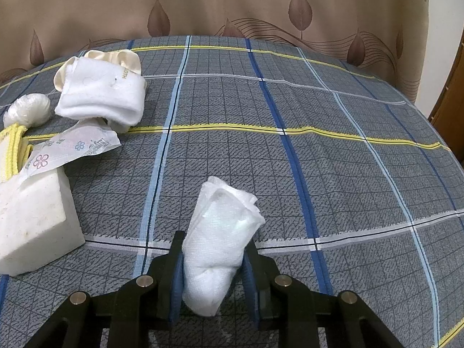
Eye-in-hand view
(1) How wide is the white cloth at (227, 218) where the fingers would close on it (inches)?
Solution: It measures about 1.1in.
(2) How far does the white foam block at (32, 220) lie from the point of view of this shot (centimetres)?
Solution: Approximately 9.7cm.
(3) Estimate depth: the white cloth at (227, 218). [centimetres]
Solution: It's about 9.4cm away.
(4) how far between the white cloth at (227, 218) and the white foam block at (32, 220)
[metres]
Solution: 0.110m or so.
